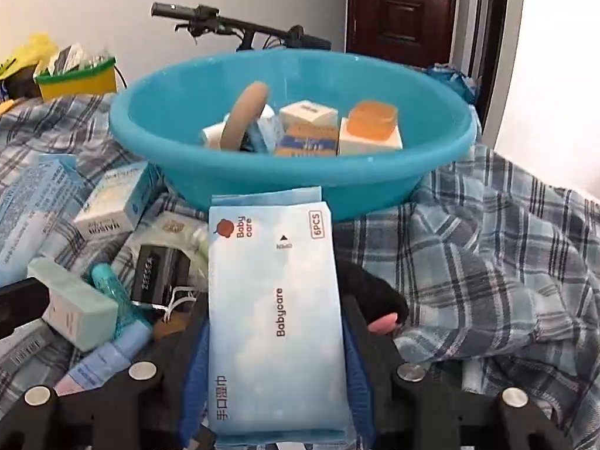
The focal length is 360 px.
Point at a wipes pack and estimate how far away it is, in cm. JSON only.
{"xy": [278, 347], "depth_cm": 9.8}
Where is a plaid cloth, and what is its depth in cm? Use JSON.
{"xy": [564, 333], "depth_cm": 14.0}
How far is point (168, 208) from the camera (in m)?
0.306
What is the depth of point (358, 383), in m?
0.081
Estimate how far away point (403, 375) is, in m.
0.073
